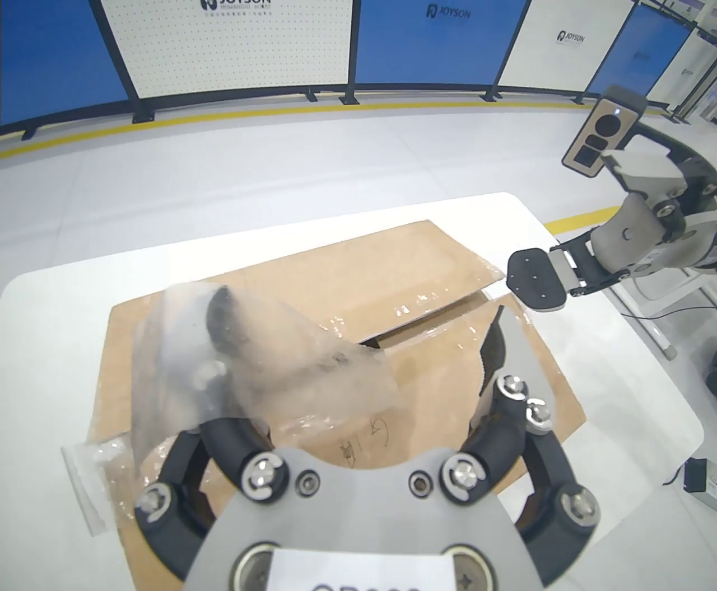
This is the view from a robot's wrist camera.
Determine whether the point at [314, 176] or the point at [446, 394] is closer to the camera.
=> Closer: the point at [446, 394]
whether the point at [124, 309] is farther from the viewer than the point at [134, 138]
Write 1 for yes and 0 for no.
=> 0
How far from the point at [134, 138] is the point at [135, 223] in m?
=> Estimated: 0.8 metres.
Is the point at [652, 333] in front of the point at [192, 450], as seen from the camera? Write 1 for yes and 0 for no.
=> 0
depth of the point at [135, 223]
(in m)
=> It's roughly 1.2 metres from the lens.
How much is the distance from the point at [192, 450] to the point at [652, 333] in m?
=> I get 1.9 metres.
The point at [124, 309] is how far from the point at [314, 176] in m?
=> Roughly 1.5 metres in a straight line.
